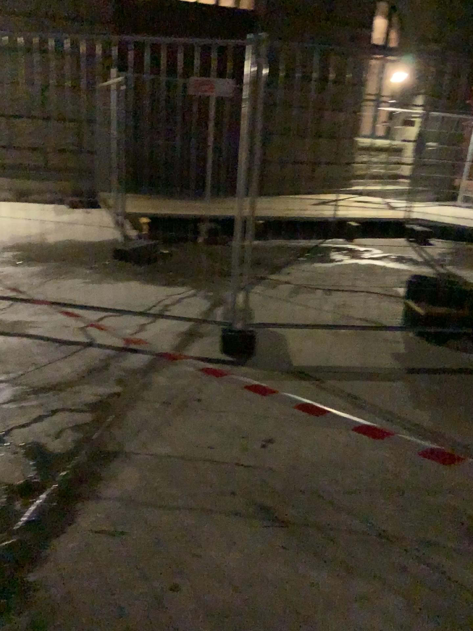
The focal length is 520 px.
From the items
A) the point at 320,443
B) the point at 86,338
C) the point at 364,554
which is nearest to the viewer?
the point at 364,554

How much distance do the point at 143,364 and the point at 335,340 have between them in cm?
139

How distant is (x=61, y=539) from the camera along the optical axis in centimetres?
183

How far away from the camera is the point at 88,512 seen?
1969mm

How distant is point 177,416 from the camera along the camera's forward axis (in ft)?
8.82

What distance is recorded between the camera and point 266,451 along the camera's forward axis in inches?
95.9

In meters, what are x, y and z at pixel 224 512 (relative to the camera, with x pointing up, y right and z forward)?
(-0.78, -0.04, 2.01)

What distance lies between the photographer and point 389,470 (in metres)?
2.35

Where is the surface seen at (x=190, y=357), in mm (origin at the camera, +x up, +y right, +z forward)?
(-316, -297, 3395)

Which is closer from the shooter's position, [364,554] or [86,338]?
[364,554]

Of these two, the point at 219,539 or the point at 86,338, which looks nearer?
the point at 219,539

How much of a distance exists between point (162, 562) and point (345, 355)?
214cm

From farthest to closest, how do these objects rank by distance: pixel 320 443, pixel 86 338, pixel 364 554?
pixel 86 338 → pixel 320 443 → pixel 364 554

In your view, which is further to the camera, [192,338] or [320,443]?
[192,338]

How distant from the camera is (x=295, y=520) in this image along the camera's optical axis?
6.56ft

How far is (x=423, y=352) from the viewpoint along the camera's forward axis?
3648 millimetres

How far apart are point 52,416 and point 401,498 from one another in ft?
5.50

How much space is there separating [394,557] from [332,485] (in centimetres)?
41

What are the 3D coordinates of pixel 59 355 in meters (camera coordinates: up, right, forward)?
(-0.29, -1.11, 3.30)

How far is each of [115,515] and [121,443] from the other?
0.49 meters

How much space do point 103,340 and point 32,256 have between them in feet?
2.77

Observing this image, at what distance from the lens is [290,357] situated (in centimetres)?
353

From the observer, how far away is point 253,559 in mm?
1792
